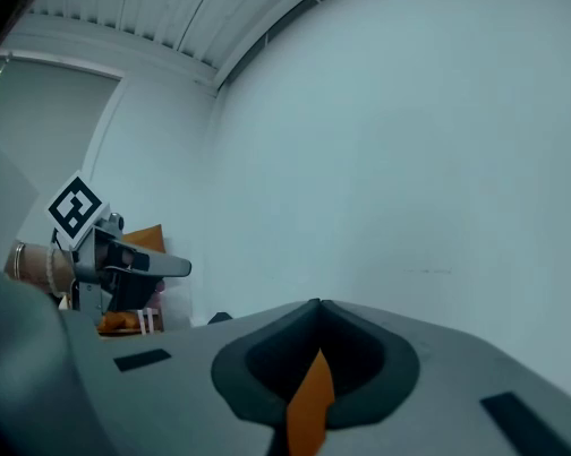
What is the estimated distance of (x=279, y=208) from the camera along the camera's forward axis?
65.4cm

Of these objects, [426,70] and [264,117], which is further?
[264,117]

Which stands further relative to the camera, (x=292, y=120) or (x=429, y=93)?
(x=292, y=120)

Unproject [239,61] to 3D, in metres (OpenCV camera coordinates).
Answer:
(-0.580, -1.725, 1.367)

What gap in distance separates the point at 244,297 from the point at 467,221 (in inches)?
35.12

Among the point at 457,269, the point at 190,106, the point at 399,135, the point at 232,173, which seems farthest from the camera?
the point at 190,106

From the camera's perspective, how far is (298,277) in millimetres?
557

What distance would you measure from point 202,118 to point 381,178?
1937mm

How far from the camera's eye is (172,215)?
1.40 meters

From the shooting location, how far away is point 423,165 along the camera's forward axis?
0.28m

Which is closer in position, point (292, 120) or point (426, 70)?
point (426, 70)

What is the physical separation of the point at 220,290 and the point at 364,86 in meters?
1.26

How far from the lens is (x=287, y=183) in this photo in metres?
0.63

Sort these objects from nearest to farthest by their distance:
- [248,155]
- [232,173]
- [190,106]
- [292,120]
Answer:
[292,120], [248,155], [232,173], [190,106]

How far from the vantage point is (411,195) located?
12.05 inches

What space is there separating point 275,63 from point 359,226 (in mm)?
1203

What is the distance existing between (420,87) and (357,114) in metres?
0.20

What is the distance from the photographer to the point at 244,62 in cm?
135.5

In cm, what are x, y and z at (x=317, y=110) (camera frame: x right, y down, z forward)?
(10.4, -43.5, 54.2)

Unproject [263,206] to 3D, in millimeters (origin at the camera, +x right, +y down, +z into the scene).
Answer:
(-95, -91, 739)

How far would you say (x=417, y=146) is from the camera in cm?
29.2

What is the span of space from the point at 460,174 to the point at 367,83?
404mm

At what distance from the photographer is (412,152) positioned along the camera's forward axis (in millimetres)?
301
